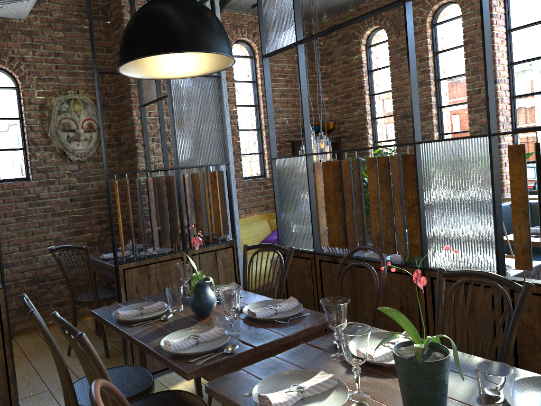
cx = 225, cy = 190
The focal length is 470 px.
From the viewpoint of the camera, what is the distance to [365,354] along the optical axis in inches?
49.5

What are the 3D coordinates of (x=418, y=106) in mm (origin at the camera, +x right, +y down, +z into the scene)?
(900, -397, 2187)

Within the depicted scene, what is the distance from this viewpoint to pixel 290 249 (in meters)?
2.65

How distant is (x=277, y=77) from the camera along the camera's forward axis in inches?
242

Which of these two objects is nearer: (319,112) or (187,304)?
(187,304)

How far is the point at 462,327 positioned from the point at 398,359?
112cm

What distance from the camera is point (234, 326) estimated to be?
1.95 meters

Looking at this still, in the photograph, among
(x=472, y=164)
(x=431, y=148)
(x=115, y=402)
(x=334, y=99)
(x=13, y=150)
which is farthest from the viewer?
(x=334, y=99)

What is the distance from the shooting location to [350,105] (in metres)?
6.28

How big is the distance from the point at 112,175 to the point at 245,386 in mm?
3757

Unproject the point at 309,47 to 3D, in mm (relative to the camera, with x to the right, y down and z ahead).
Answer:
(1146, -1983, 6454)

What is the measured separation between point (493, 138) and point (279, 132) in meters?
4.29

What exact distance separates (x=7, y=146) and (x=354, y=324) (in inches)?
159

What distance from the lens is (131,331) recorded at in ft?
6.62

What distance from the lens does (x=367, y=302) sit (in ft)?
8.26

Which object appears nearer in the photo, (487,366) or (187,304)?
(487,366)

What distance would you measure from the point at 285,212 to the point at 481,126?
3.01 m

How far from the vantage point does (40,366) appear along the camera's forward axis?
3607 mm

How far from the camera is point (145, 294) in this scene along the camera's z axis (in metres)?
3.17

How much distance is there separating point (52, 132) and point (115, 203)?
95 centimetres

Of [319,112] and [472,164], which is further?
[319,112]

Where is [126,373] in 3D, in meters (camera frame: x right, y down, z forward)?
(-0.48, 0.88, 2.25)

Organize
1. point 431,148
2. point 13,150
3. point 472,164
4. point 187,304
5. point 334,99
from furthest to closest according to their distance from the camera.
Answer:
point 334,99 > point 13,150 > point 187,304 > point 431,148 > point 472,164
